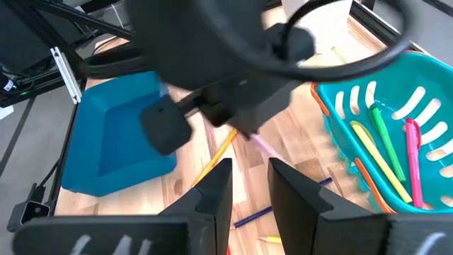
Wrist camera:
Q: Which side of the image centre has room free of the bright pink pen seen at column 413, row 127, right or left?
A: left
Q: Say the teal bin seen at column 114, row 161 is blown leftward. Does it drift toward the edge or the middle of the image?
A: the edge
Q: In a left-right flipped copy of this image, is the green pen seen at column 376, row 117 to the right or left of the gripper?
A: left
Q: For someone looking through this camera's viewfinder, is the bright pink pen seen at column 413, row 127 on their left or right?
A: right
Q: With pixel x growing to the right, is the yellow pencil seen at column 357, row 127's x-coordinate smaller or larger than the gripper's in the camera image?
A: larger
